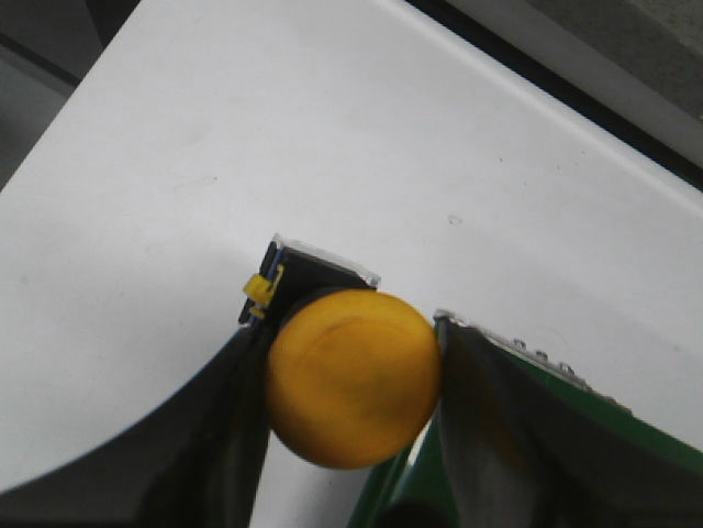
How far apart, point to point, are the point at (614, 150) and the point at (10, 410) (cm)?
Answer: 40.2 cm
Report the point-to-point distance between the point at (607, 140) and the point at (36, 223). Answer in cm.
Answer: 36.5 cm
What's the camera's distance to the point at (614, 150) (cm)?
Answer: 38.2 cm
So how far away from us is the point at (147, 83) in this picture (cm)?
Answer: 31.3 cm
